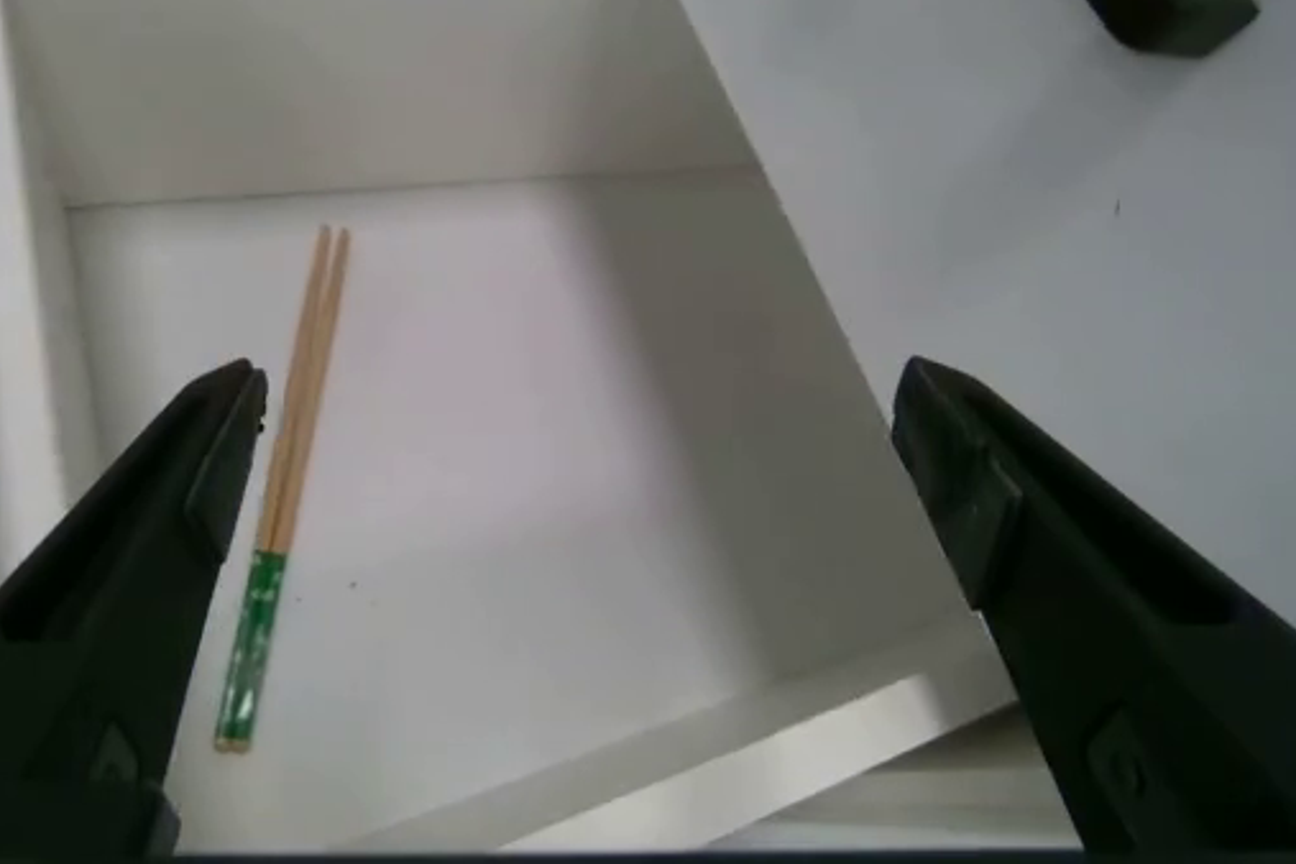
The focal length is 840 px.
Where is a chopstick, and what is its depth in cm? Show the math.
Pixel: (320, 297)
Endpoints: (230, 750), (335, 234)
Size in pixels = √((335 − 230)² + (750 − 234)²) = 527 px
Real size ≈ 23.8 cm
Depth = focal length × real size ÷ size in pixels = 840 × 23.8 ÷ 527 = 37.9 cm
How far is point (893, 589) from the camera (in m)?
0.411
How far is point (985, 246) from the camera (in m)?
0.194
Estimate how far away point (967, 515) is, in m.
0.102
